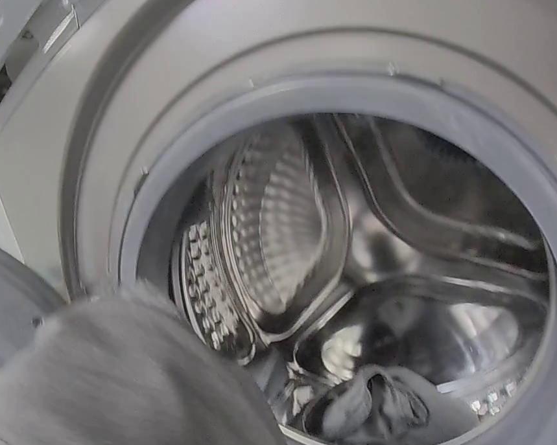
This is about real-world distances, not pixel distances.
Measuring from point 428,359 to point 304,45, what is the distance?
478 millimetres

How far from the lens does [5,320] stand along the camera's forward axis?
8.06 inches

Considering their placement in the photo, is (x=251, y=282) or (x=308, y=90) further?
(x=251, y=282)

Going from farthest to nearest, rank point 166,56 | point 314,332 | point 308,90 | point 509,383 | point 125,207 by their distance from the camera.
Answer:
point 314,332, point 509,383, point 125,207, point 166,56, point 308,90

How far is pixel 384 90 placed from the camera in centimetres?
14.8

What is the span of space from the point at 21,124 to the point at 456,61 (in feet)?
1.024

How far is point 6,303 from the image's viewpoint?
0.208 metres

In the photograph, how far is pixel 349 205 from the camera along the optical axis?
1.486ft

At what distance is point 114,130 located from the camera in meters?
0.221

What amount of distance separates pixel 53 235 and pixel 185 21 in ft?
0.687

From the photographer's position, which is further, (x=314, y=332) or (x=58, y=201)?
(x=314, y=332)

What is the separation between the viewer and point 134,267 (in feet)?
0.763

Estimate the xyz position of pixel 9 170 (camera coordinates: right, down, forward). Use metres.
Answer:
(-0.256, -0.070, 0.275)

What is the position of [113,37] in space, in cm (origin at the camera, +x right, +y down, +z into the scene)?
(-9.3, -12.0, 19.0)

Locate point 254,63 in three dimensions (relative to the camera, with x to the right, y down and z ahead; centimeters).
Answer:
(-1.0, -8.3, 17.6)

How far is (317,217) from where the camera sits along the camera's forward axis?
486mm

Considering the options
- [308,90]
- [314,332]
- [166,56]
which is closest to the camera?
[308,90]

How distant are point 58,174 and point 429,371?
543mm

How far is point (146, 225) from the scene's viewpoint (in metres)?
0.219

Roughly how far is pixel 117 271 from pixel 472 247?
39.8 centimetres

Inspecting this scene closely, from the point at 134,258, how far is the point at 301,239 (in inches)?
11.95

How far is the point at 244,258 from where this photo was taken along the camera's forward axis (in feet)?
1.770

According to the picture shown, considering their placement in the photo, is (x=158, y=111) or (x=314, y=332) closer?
(x=158, y=111)
